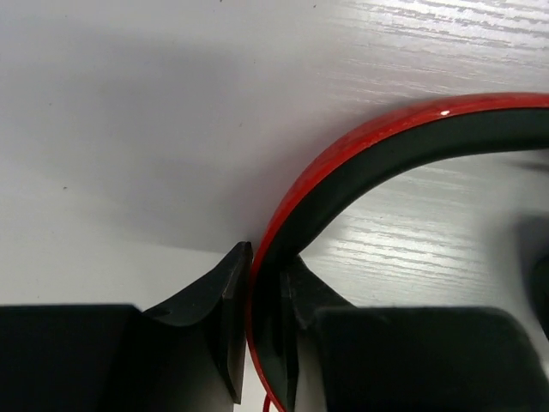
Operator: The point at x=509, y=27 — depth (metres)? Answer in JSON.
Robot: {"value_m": 0.11}
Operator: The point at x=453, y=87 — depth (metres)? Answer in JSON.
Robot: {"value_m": 0.12}
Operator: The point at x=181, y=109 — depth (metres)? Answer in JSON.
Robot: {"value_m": 0.13}
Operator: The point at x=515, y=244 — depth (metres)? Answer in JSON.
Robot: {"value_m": 0.14}
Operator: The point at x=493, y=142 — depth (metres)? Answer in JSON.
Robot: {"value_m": 0.10}
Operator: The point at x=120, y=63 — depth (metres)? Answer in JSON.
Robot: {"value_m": 0.12}
